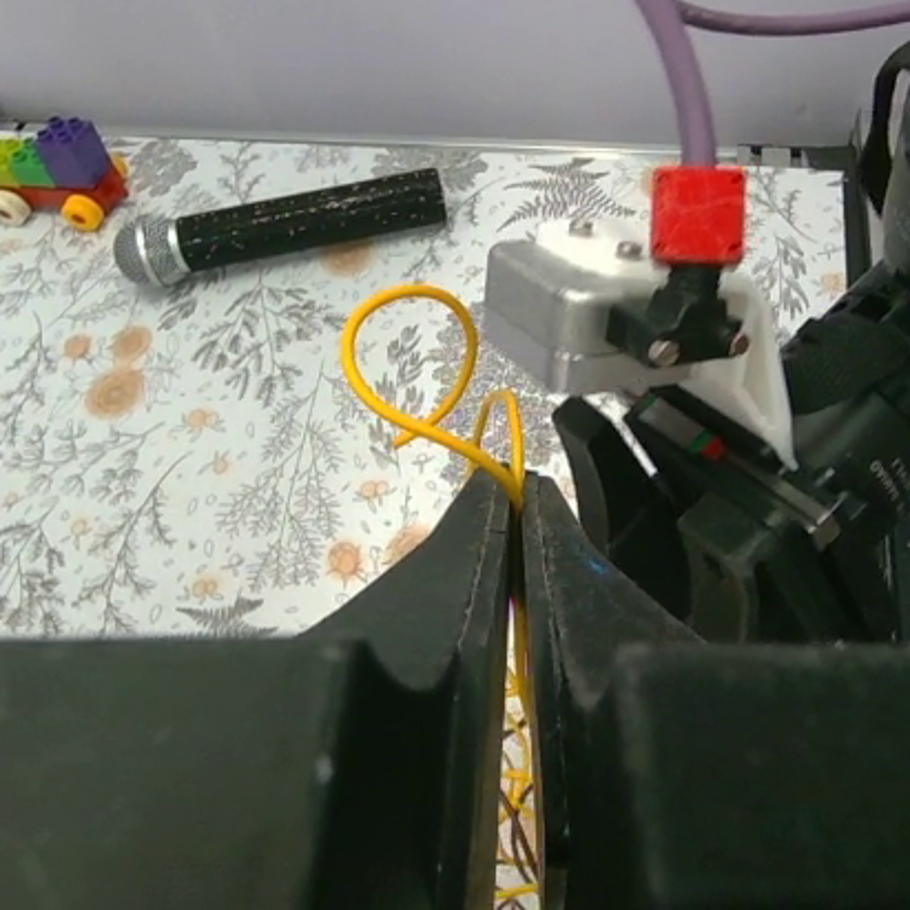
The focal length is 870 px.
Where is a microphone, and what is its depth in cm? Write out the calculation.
Position in the image: (160, 251)
Opposite edges: (116, 257), (444, 202)
Apparent span = √((444 - 116)² + (257 - 202)²) = 333 px
Real span ≈ 22.6 cm
Distance from the camera = focal length × real span / apparent span = 870 × 22.6 / 333 = 59.0 cm
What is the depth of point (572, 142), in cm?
69.0
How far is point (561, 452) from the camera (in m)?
0.518
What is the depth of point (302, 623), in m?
0.475
